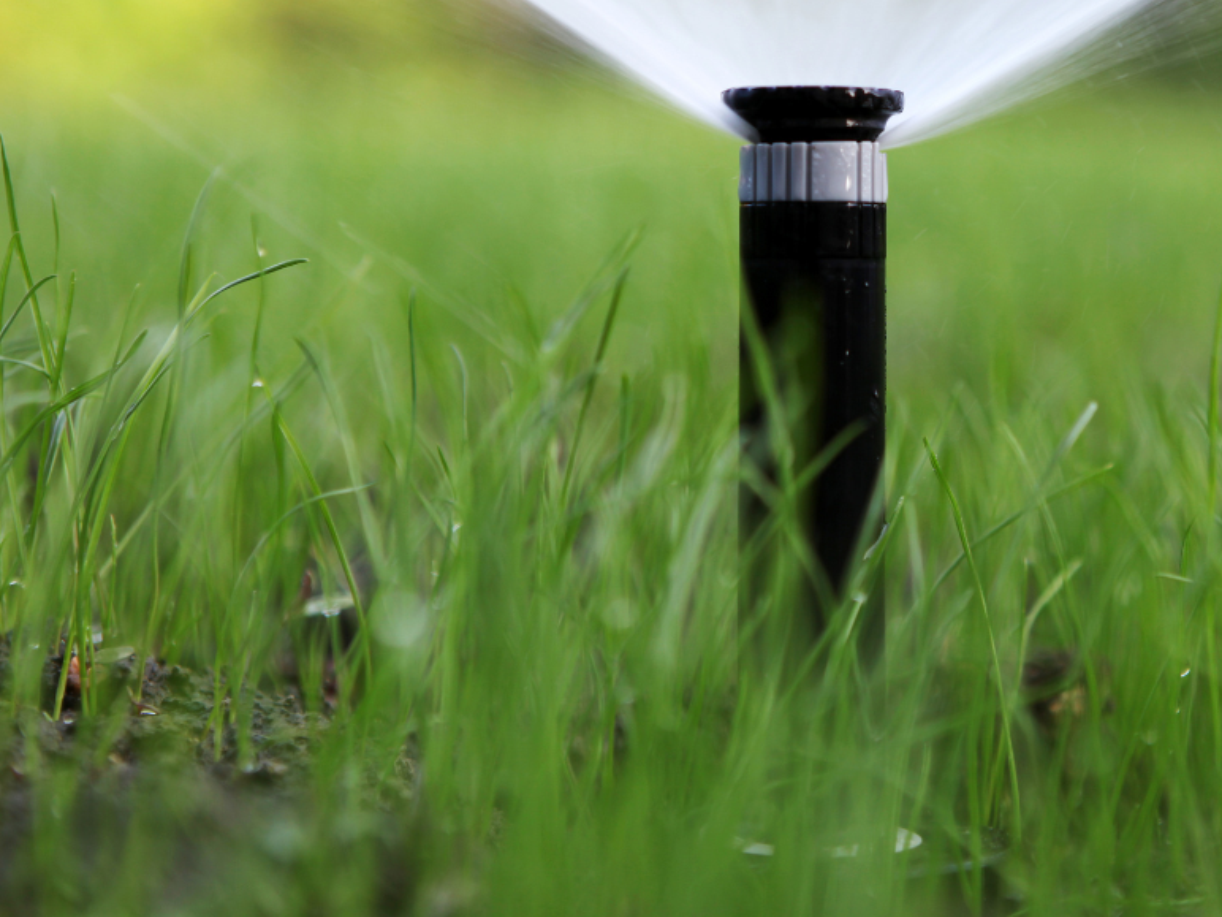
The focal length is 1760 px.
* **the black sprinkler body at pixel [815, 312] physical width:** 0.8 in.
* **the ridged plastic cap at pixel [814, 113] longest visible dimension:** 0.9 in.
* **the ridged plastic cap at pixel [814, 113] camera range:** 9.4 in.
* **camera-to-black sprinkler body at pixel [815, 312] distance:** 9.5 in.
